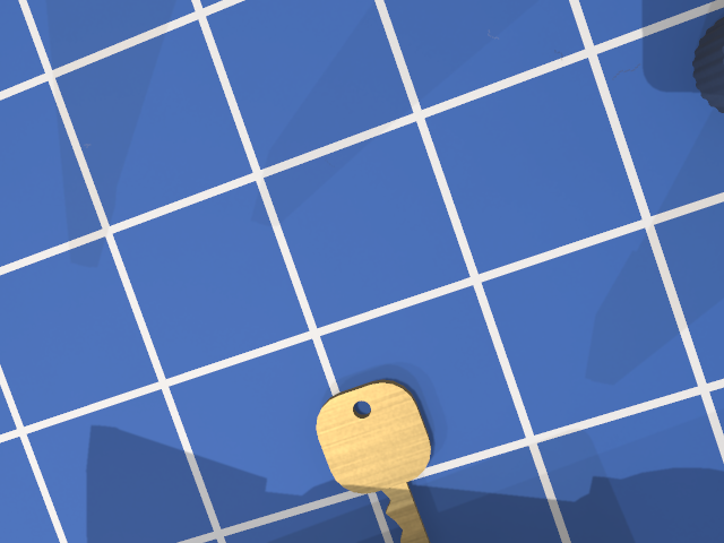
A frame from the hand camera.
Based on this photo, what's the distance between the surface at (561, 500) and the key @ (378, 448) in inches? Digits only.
1.6

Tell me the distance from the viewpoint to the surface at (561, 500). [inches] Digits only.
7.1

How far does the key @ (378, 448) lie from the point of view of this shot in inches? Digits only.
7.0

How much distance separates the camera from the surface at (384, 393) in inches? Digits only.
7.0

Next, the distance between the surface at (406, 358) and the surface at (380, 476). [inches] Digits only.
1.1

